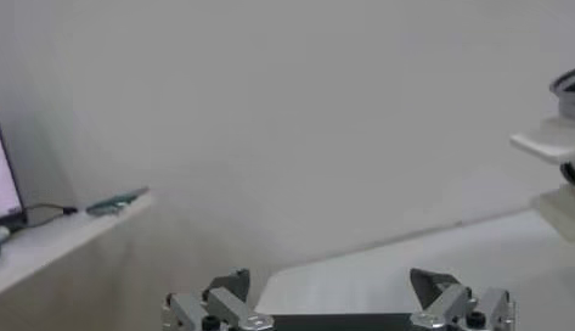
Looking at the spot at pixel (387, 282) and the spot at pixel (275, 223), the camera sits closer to the spot at pixel (387, 282).
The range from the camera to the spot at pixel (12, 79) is 73.1 cm.
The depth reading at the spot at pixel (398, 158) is 62.6 cm.
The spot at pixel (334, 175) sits 65.3 cm from the camera.
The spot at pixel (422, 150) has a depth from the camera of 61.6 cm.
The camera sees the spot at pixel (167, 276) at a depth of 76.1 cm.
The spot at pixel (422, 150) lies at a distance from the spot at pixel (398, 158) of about 3.9 cm.
